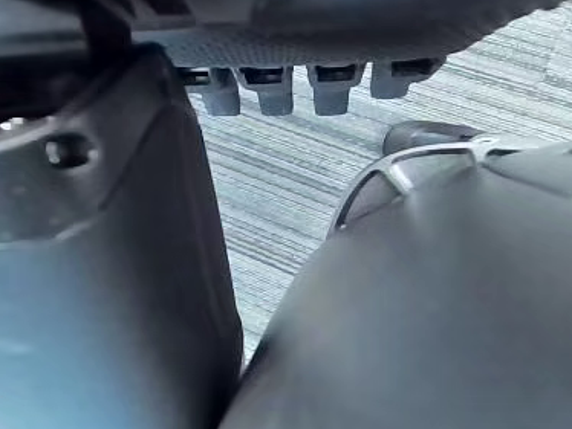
**Question:** I'd like the distance from the camera to the spot at pixel (571, 414). Use millimetres. Roughly is fine. Format: JSON
**Answer:** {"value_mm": 75}

**Question:** I'd like the distance from the camera to the spot at pixel (536, 141). Use millimetres. Roughly is fine. Format: JSON
**Answer:** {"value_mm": 565}

**Question:** I'd like the distance from the camera to the spot at pixel (233, 420). Use millimetres. Roughly is fine. Format: JSON
**Answer:** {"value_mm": 70}

**Question:** I'd like the distance from the camera to the spot at pixel (248, 263). Use millimetres. Roughly is fine. Format: JSON
**Answer:** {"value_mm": 657}

